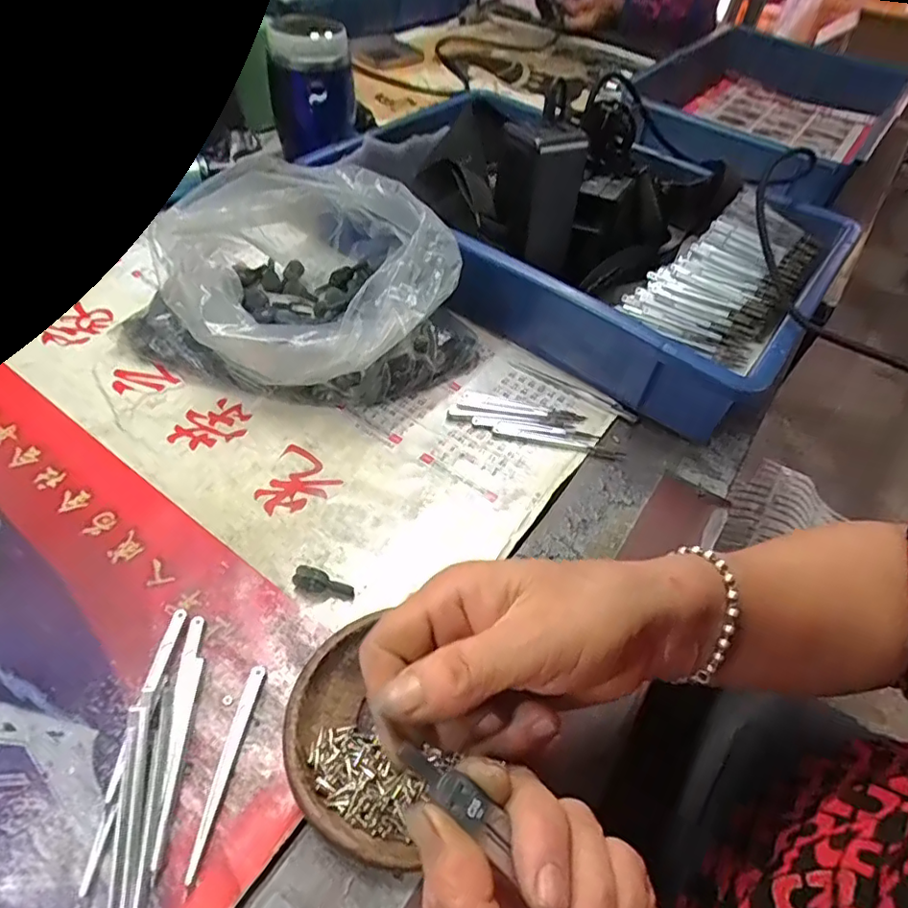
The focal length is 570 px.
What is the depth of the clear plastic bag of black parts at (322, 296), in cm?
43.9
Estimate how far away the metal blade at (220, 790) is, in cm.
26.8
